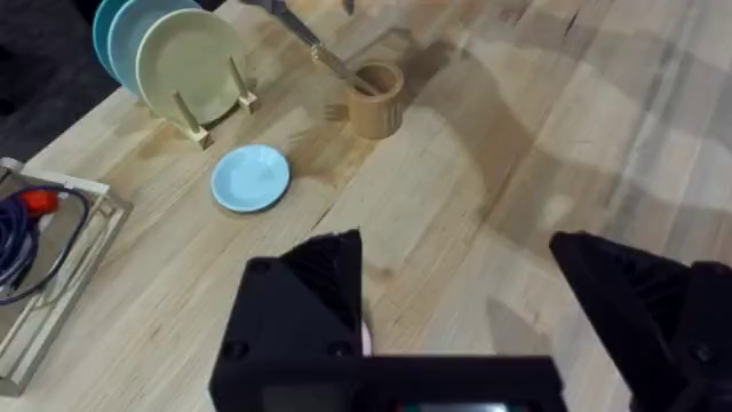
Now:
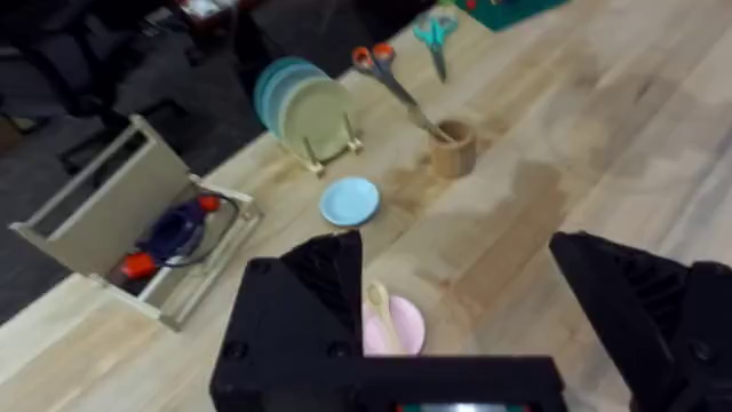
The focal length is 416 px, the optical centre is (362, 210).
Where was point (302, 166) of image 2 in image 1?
[178, 133]
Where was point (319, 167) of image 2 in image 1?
[202, 134]
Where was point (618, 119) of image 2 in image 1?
[549, 58]
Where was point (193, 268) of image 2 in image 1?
[32, 298]
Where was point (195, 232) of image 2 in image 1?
[23, 248]
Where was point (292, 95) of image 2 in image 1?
[150, 35]
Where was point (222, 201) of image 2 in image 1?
[62, 196]
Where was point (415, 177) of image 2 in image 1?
[331, 140]
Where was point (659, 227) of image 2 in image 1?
[605, 182]
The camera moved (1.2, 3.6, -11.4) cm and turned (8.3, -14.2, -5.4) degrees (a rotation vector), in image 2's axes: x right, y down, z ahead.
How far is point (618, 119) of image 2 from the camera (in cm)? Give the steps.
Same point in image 1: (549, 58)
Lens distortion: small
Corrected for the turn = (549, 58) rotated by (-8.3, 14.2, 5.4) degrees = (693, 130)
Shift in x = 693 − 618 = 75 px
Pixels from centre = 693 − 362 = 331 px
Depth = (focal length × move right − pixels from centre × move ahead) / shift = (416 × 1.2 − 331 × (-11.4)) / 75 = (499.2 − (-3773.4)) / 75 = 4272.6 / 75 = 57.0 cm
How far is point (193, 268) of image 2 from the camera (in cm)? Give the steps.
Same point in image 1: (32, 298)
Lens distortion: small
Corrected for the turn = (32, 298) rotated by (-8.3, 14.2, 5.4) degrees = (159, 322)
Shift in y = 322 − 268 = 54 px
Pixels from centre = 322 − 210 = 112 px
Depth = (focal length × move down − pixels from centre × move ahead) / shift = (416 × 3.6 − 112 × (-11.4)) / 54 = (1497.6 − (-1276.8)) / 54 = 2774.4 / 54 = 51.4 cm
